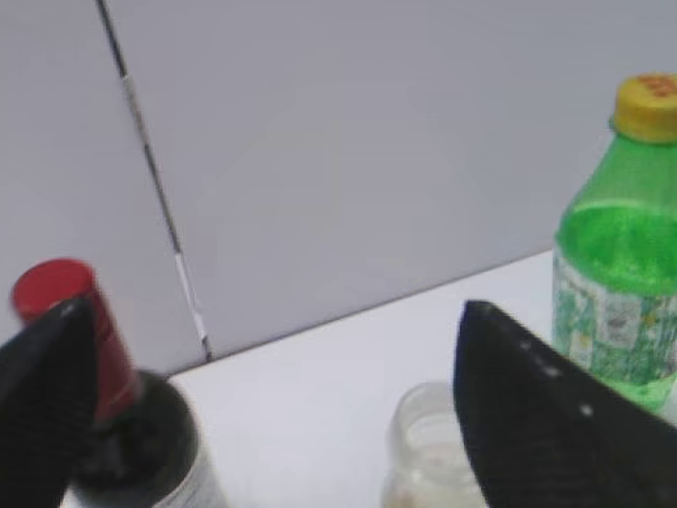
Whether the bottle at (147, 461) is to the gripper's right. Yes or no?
no
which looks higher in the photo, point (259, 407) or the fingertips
The fingertips.
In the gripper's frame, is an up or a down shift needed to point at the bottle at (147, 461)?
Down.
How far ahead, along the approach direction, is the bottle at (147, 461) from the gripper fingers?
0.088 meters forward.
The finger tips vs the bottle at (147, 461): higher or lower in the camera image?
Higher.
